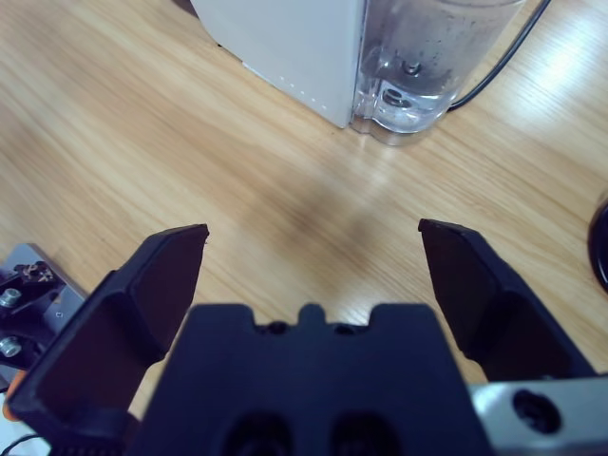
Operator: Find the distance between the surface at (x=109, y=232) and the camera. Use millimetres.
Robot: 272 millimetres
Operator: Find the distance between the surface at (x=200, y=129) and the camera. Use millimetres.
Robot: 279 millimetres
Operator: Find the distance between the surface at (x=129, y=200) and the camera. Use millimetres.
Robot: 275 millimetres
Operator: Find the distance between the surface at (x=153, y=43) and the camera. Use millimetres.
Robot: 295 millimetres
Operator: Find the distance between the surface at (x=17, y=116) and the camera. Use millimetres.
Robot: 298 millimetres
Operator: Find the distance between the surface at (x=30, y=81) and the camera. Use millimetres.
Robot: 302 millimetres
